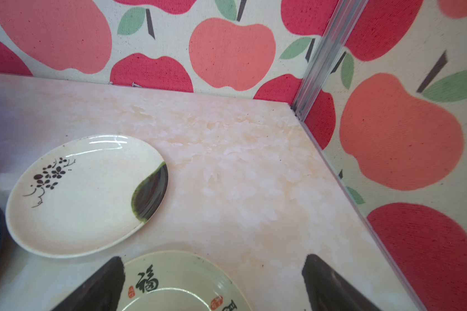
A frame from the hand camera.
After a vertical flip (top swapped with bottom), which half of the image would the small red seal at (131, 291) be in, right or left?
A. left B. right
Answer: A
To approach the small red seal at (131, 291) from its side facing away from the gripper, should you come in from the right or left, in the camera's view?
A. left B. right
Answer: A
